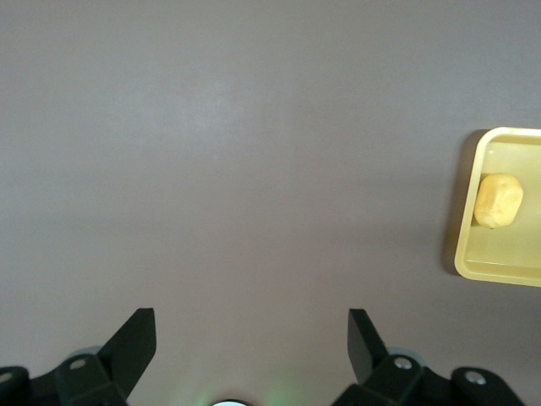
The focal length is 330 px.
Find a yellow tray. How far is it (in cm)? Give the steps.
Pixel: (504, 254)
Edges: (497, 128), (497, 281)
Apparent span = 281 - 128 = 153 px
True span ≈ 26.3 cm
Distance from the camera = focal length · true span / apparent span = 330 · 26.3 / 153 = 56.7 cm
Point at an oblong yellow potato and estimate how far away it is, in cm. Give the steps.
Pixel: (500, 194)
Edges: (491, 228), (505, 174)
Apparent span = √((505 - 491)² + (228 - 174)²) = 56 px
True span ≈ 9.0 cm
Distance from the camera = focal length · true span / apparent span = 330 · 9.0 / 56 = 53.0 cm
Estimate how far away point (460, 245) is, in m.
0.57
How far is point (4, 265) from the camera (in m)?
0.71
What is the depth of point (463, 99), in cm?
53.7
